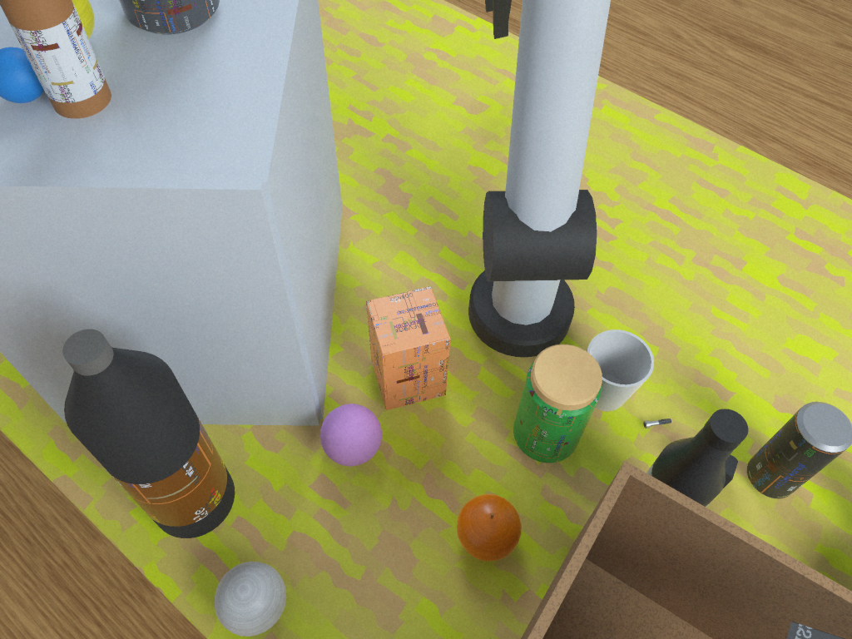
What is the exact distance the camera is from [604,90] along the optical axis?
1.159 meters

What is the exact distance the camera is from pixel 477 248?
0.976 meters

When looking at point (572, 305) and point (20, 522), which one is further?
point (20, 522)

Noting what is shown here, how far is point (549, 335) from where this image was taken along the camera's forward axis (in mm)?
859

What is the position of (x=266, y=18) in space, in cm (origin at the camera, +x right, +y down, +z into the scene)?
(-13.6, -25.6, 61.9)

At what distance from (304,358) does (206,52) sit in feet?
0.945

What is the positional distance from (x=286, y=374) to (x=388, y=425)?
6.06 inches

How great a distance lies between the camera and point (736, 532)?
545 millimetres

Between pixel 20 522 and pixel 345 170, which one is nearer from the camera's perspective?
pixel 345 170

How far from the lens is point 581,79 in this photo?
0.638m

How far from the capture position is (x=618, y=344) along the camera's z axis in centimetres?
82.5

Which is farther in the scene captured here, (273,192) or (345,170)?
(345,170)

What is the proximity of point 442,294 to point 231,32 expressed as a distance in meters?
0.427

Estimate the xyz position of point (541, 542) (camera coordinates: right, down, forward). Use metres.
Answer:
(0.120, 0.233, 0.759)

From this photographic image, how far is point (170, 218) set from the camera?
534 millimetres

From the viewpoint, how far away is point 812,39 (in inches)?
105.44

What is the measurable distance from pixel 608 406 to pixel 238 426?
42.3 centimetres
